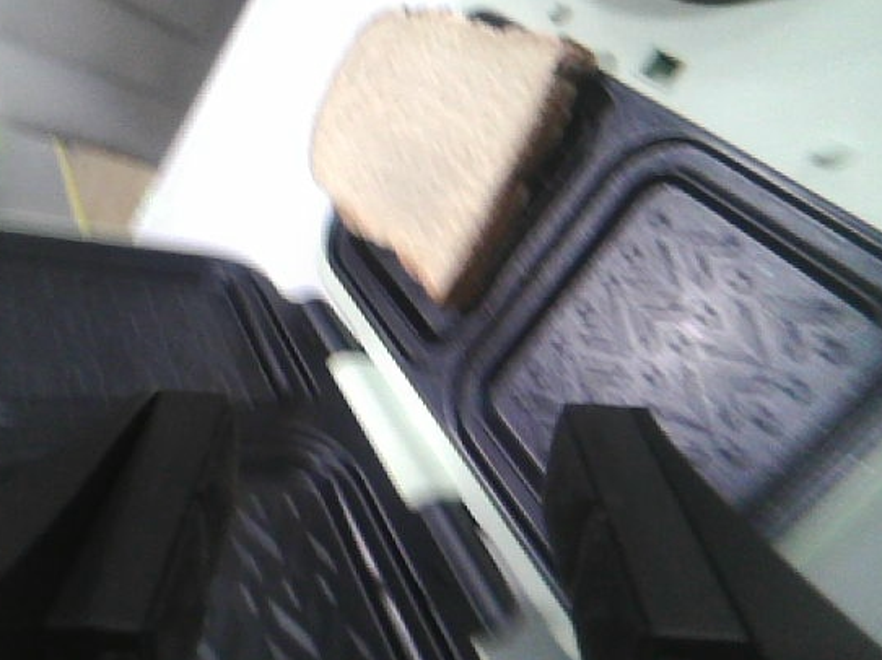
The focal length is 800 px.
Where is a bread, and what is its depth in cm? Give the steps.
Location: (445, 106)
Endpoints: (376, 242), (490, 26)
Size in pixels = sqrt((490 - 376)^2 + (242 - 26)^2) = 244 px
Physical size ≈ 9.7 cm
Depth = focal length * physical size / size in pixels = 800 * 9.7 / 244 = 31.8 cm
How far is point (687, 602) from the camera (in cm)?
7.5
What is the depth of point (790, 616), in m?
0.072
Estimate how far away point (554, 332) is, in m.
0.279
